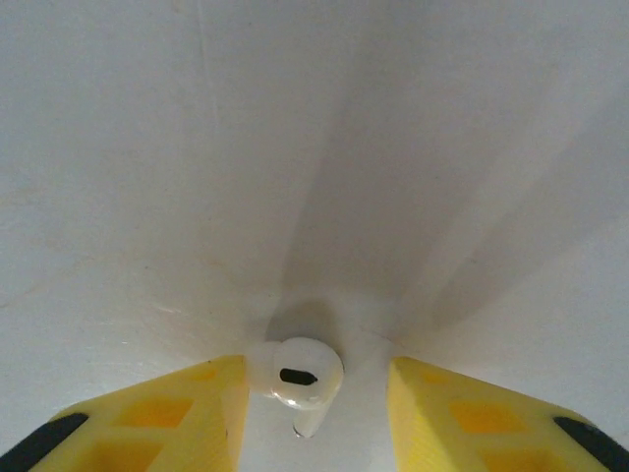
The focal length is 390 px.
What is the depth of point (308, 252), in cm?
8.0
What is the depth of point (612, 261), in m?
0.078
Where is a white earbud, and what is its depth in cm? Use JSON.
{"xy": [299, 378], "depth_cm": 8.6}
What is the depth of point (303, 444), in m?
0.112
